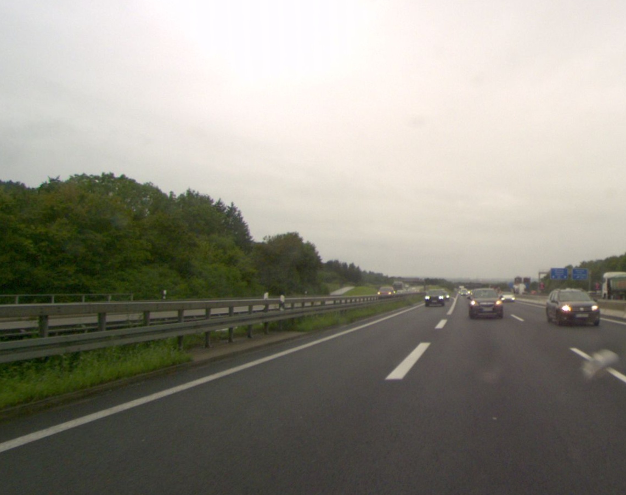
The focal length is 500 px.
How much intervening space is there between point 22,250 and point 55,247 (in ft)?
6.51

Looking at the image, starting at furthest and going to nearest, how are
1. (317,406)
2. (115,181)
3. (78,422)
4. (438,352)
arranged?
(115,181) → (438,352) → (78,422) → (317,406)

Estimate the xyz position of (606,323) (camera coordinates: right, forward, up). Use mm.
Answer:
(12403, 18671, -3157)

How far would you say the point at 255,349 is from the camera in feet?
50.8

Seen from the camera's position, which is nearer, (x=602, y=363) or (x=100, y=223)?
(x=602, y=363)

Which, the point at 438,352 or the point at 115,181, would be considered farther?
the point at 115,181

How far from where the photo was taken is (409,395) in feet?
25.4

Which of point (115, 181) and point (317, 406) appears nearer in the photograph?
point (317, 406)

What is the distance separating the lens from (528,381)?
8.05 m

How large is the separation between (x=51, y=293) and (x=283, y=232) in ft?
129

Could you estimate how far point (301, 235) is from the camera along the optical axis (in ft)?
262

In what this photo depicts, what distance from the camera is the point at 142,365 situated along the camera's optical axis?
1147 centimetres

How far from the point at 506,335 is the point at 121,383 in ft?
37.5

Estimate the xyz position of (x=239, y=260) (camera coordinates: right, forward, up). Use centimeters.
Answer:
(-723, 6239, -172)

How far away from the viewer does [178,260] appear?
162ft

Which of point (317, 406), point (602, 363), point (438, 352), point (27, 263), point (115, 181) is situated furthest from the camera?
point (115, 181)

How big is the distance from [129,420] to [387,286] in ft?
216

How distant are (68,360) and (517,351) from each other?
9251 millimetres

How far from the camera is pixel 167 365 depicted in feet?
39.0

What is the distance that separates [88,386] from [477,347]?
8.86m

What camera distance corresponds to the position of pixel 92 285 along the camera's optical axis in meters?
40.8

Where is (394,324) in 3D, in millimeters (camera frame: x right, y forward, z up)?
(3996, 23963, -3700)

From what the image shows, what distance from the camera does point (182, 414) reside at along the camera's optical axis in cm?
803
